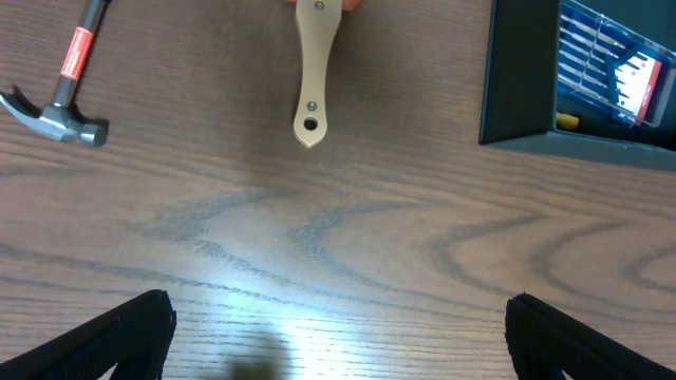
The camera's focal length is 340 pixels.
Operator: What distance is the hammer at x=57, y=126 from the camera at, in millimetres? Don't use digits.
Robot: two hundred twenty-eight millimetres
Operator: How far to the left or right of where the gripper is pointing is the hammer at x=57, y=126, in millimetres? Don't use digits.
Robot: one hundred ninety millimetres to the left
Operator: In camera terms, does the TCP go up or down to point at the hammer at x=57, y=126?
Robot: up
